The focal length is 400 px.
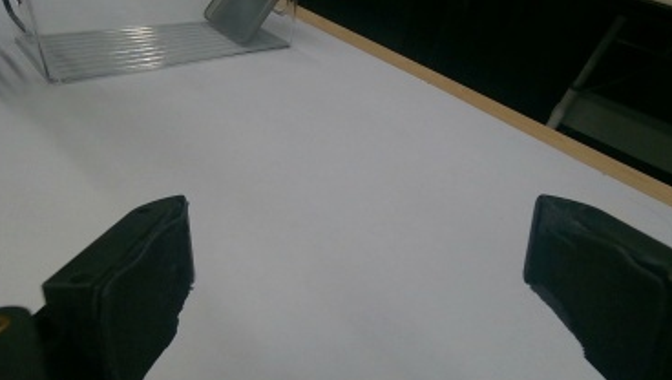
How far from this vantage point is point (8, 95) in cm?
27.7

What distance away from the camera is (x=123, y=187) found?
233mm

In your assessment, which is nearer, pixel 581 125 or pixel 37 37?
pixel 37 37

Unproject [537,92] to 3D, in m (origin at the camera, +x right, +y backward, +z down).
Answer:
(0.860, -1.717, -0.418)

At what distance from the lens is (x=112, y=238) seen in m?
0.071

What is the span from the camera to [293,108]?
348mm

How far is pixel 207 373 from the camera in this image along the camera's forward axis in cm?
16.3

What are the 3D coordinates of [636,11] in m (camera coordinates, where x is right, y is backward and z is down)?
(0.647, -0.873, -0.384)

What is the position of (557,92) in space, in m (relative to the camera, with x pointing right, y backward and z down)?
(0.912, -1.658, -0.403)

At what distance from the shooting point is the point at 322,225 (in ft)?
0.806

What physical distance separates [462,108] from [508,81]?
154.4 centimetres

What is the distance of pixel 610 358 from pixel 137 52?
15.09 inches

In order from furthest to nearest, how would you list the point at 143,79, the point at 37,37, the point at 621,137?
the point at 621,137
the point at 143,79
the point at 37,37

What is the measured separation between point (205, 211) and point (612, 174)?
1.340ft

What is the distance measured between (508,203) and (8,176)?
0.333 meters

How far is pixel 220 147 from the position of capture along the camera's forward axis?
0.284 meters

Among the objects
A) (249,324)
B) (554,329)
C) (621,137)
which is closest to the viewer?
(249,324)

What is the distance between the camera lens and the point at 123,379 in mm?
62

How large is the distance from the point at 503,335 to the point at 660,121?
5.167 ft

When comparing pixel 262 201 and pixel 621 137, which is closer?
pixel 262 201

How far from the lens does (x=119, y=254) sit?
65 millimetres

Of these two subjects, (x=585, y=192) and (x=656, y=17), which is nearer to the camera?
(x=585, y=192)

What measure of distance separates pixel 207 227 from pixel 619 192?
35.0 centimetres
